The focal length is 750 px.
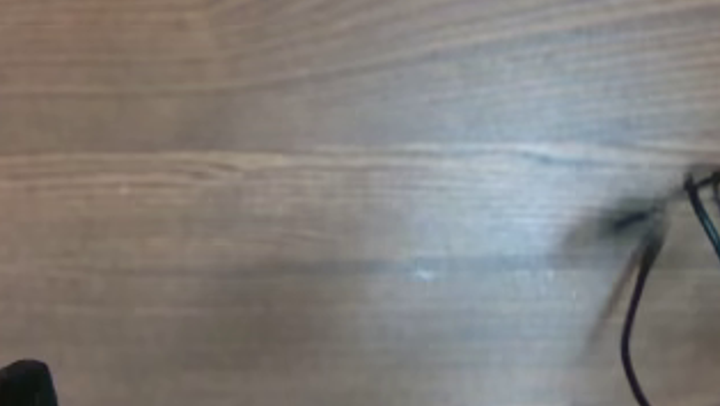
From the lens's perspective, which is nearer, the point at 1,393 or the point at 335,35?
the point at 1,393

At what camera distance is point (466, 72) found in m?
0.484

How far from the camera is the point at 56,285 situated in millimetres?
485

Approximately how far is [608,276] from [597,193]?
53mm

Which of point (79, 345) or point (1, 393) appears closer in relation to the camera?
point (1, 393)

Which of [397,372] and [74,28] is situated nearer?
[397,372]

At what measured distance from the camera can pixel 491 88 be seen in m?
0.482

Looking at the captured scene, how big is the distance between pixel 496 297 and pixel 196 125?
0.725 ft

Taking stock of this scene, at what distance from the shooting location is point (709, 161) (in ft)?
1.543

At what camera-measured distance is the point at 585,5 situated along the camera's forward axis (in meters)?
0.484

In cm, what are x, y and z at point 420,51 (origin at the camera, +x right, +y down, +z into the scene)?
(4.1, -10.0, 48.7)

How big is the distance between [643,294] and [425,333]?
0.462ft

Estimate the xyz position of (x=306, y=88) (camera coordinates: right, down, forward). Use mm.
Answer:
(-34, -75, 488)

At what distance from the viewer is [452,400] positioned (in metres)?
0.466

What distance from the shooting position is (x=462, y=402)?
18.34 inches

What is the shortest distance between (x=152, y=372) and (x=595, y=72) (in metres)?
0.339

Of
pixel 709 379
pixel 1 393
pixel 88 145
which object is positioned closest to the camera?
pixel 1 393

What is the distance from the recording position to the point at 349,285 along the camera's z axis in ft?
1.560

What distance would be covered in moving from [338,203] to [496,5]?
0.553ft

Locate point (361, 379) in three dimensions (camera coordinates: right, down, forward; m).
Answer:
(0.002, 0.108, 0.470)

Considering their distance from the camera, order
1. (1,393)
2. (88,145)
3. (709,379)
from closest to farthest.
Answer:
(1,393)
(709,379)
(88,145)

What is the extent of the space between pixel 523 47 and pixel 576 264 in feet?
0.482

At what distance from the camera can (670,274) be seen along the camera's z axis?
1.528 feet
